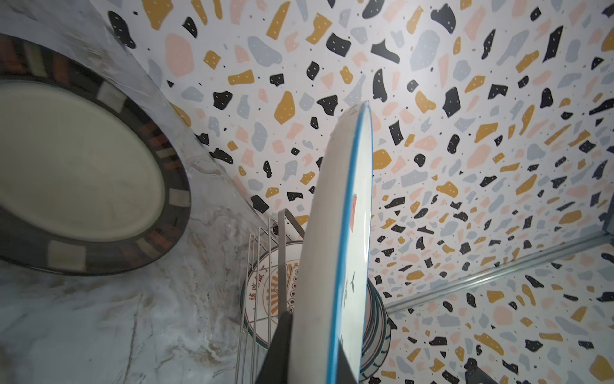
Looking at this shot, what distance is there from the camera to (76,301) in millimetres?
184

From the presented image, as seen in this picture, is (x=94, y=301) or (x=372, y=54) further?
(x=372, y=54)

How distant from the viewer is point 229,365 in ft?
0.99

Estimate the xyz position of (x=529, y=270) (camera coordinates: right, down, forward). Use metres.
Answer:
(0.823, 0.229, 0.778)

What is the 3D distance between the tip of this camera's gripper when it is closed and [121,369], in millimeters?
212

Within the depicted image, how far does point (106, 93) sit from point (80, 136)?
65mm

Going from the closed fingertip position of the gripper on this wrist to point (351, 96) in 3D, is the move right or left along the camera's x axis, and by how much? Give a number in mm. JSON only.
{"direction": "right", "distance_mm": 102}

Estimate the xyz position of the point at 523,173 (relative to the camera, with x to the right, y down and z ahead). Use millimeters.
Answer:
(606, -76, 591)

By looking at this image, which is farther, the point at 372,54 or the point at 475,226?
the point at 475,226

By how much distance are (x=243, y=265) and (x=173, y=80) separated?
14.17 inches

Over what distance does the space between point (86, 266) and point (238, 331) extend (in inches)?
8.95

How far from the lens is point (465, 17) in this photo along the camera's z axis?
15.36 inches

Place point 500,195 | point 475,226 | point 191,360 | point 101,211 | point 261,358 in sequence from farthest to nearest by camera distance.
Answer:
point 475,226, point 500,195, point 261,358, point 191,360, point 101,211

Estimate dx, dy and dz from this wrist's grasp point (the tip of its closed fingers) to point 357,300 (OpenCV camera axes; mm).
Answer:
(53, 38, 115)

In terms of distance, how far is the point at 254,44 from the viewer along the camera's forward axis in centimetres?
39.0

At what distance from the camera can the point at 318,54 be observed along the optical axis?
0.41 metres

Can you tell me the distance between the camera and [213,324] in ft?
0.99

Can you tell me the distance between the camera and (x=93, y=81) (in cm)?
24.8

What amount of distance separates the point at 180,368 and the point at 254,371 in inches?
5.45

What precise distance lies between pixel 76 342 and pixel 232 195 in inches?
13.06

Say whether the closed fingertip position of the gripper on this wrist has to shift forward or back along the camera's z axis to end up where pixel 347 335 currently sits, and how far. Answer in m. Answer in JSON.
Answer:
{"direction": "forward", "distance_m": 0.088}

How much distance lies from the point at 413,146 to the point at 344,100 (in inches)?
8.34

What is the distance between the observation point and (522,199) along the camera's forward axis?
0.64 m

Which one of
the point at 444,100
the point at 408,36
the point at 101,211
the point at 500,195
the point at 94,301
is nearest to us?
the point at 94,301

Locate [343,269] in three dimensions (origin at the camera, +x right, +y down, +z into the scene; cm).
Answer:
(1.2, 1.9, 6.4)

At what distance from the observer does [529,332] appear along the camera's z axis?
69.1cm
